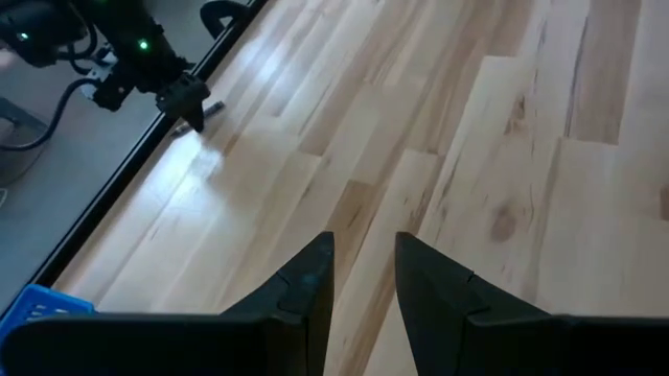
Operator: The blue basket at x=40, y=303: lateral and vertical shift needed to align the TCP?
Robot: Left 313 mm, then down 169 mm.
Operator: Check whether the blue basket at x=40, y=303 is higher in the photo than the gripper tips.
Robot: No.
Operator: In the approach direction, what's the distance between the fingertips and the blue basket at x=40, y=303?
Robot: Roughly 184 mm.
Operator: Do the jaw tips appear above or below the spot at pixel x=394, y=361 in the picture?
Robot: Above.
